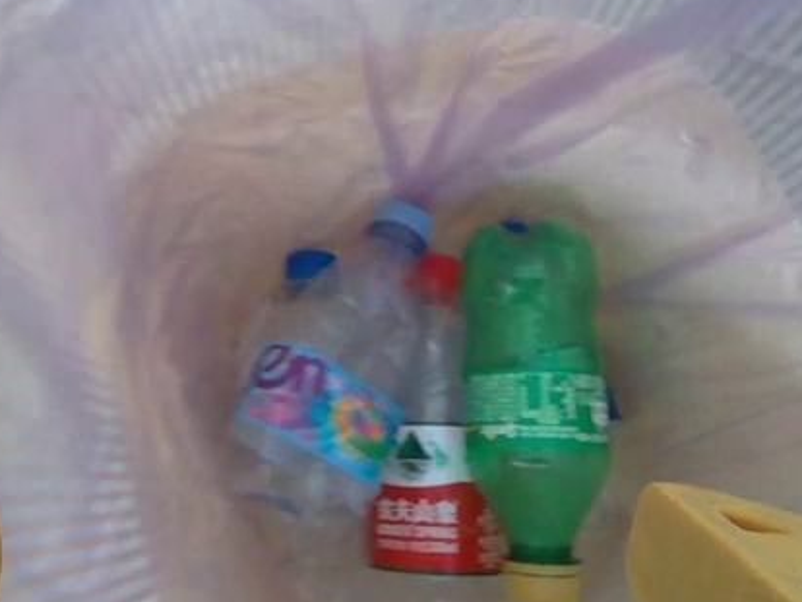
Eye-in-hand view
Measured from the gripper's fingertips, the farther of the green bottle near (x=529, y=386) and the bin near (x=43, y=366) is the green bottle.
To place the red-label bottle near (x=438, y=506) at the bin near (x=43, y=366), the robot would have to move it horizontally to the left in the image.
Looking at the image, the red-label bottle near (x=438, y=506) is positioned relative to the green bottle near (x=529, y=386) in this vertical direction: down.
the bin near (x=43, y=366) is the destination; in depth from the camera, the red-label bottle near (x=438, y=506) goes closer
